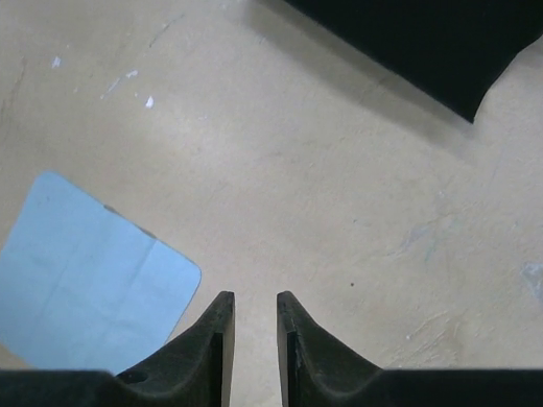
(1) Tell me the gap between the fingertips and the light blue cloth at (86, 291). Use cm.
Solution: 18.6 centimeters
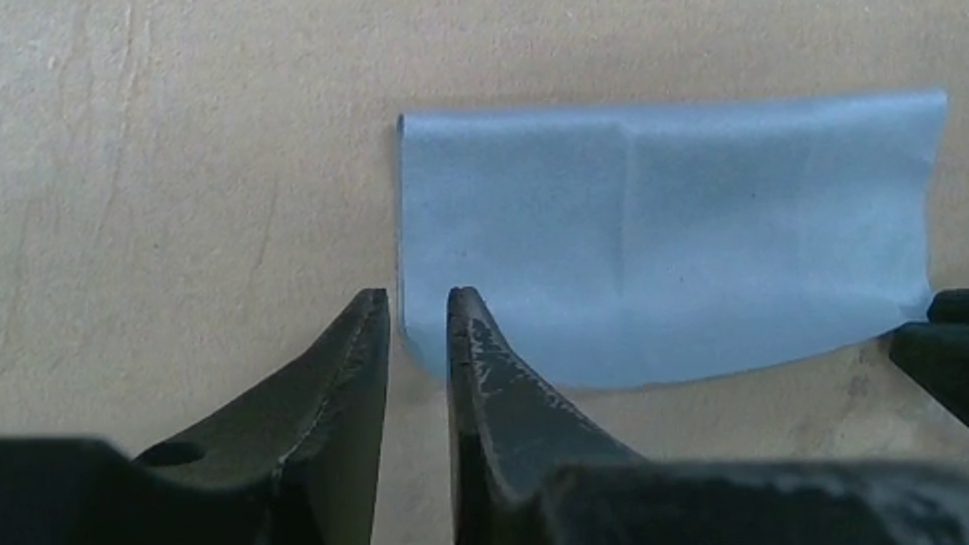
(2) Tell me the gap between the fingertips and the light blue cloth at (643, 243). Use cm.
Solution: 6.5 centimeters
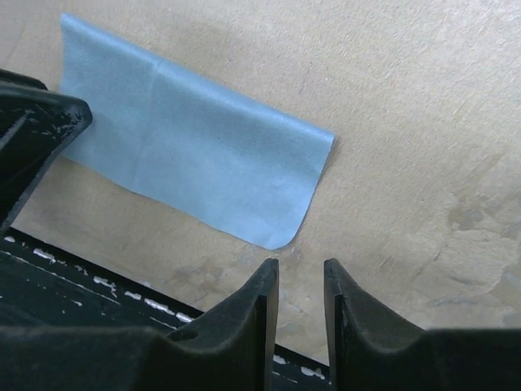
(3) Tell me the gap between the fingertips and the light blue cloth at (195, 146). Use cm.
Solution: 8.4 centimeters
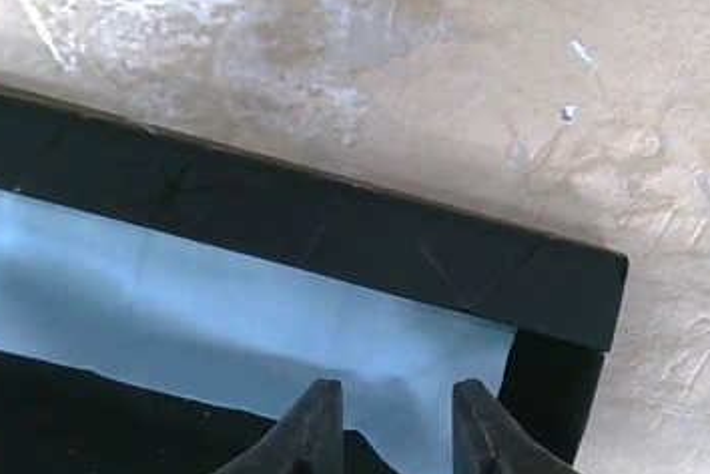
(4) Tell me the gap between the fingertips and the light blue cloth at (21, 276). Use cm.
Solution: 9.6 centimeters
